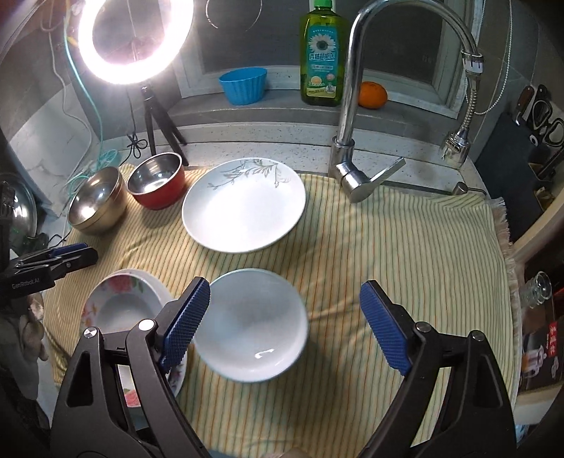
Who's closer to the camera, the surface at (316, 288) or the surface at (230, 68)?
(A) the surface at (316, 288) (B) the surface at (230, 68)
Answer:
A
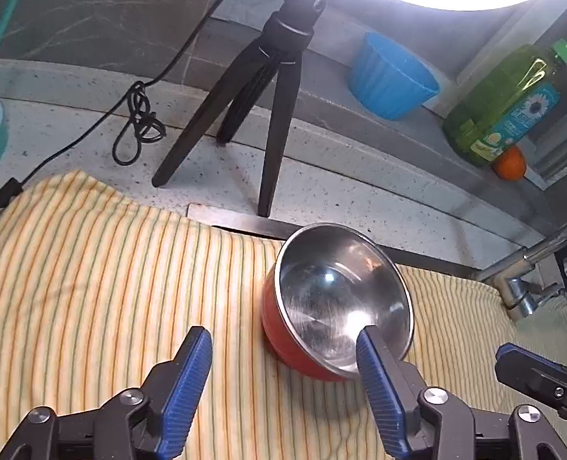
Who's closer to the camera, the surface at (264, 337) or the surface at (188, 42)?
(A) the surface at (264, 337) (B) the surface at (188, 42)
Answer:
B
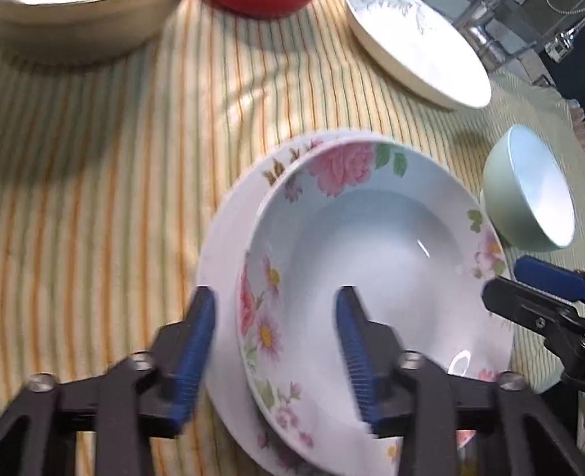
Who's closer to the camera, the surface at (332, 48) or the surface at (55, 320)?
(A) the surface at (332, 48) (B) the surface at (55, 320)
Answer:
B
